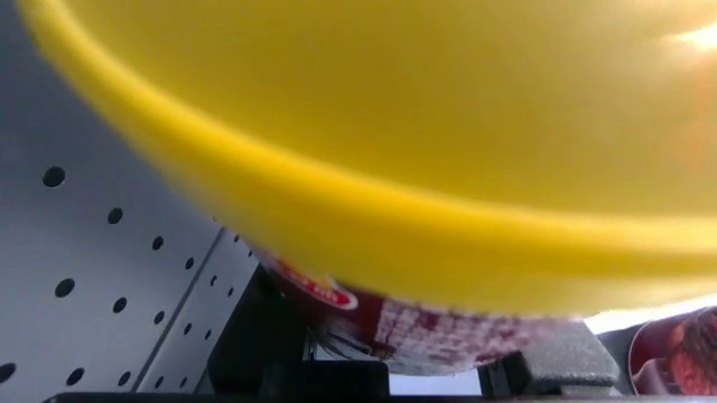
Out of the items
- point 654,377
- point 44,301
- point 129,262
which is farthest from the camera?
point 654,377

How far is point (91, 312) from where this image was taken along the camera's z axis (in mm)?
122

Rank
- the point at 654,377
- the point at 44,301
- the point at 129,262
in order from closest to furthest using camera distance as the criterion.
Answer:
the point at 44,301 < the point at 129,262 < the point at 654,377

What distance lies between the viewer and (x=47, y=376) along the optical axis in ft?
0.371

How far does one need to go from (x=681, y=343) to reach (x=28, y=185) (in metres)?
0.264

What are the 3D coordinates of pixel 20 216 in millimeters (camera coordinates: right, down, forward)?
(-87, 4, 94)

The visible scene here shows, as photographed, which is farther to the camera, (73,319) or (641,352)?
(641,352)

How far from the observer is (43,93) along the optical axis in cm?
9.1

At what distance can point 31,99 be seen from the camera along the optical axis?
0.293 feet

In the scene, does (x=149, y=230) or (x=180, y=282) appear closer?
(x=149, y=230)

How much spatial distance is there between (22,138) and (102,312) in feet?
0.214

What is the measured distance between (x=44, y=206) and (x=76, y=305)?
1.42 inches

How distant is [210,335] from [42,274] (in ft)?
0.350

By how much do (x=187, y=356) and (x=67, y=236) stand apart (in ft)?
0.328

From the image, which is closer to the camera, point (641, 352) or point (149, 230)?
point (149, 230)

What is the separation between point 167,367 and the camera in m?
0.169

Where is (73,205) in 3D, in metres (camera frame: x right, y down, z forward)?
(-0.084, 0.001, 0.106)

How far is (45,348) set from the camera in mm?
110

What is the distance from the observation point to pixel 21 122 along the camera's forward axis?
3.49 inches

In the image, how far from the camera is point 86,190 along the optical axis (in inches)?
4.30

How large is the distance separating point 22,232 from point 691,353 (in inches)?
10.25

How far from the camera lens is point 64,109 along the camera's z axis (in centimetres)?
9.7

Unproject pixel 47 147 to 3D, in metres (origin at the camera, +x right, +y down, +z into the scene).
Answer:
(-0.082, -0.015, 0.096)
